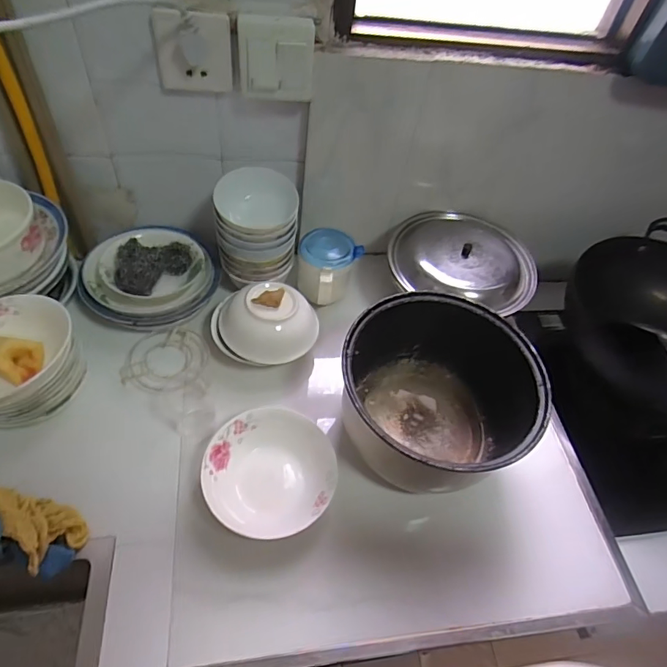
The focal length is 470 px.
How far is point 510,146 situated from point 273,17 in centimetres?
40.2

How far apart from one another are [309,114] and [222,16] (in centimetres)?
15.1

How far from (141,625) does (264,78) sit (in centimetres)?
62.3

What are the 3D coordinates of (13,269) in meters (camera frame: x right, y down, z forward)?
(-0.392, -0.078, 0.573)

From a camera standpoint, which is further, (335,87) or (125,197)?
(125,197)

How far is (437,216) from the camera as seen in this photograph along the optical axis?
2.392 ft

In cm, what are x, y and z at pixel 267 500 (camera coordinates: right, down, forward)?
(-7.7, 19.7, 54.9)

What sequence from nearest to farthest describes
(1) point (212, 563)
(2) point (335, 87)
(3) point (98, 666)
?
(3) point (98, 666)
(1) point (212, 563)
(2) point (335, 87)

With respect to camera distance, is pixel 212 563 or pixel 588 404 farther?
pixel 588 404

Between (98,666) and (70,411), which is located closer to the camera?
(98,666)

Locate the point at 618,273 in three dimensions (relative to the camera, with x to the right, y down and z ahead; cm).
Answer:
(50.2, -10.6, 82.2)

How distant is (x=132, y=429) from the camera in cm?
60.2

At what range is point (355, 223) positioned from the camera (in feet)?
2.60

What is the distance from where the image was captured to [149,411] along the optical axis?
2.001 ft

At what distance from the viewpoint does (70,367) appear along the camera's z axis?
1.774ft

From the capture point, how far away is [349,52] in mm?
570

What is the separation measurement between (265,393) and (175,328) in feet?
0.53

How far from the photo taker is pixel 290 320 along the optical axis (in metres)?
0.65

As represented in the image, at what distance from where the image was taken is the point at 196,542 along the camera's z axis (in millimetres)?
530

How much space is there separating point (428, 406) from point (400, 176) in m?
0.36

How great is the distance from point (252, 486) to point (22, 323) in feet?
1.11

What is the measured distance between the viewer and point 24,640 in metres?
0.61

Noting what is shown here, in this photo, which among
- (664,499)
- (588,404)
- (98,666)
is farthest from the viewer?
(588,404)
